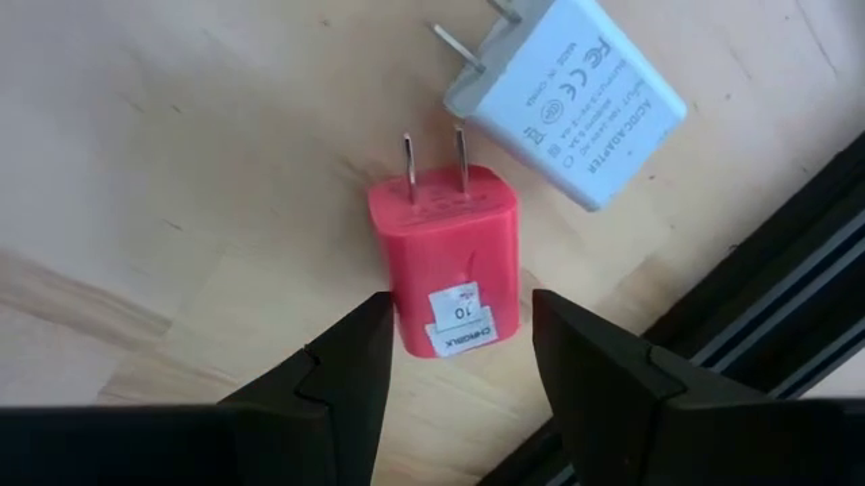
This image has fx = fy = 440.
**Horizontally in the camera view, the space between the red plug adapter @ [446, 243] and the black frame rail @ [757, 311] lies on which side of the red plug adapter @ [446, 243], left or right?**
Right

**If a detector's box for the white plug adapter @ [568, 93] landed squarely on the black frame rail @ [757, 311], is the box displaced to the left or right of where it belongs?**
Right

**After applying np.flipud to the image, which would appear lower, the white plug adapter @ [568, 93] or the red plug adapter @ [446, 243]?**
The white plug adapter

**If y grows downward from the top of the photo, does the red plug adapter @ [446, 243] have a smaller y than the white plug adapter @ [568, 93]?**
No

